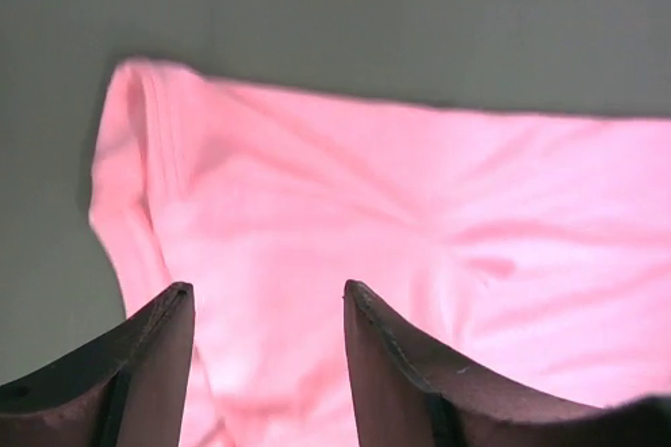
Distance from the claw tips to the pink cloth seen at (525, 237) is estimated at ten inches.
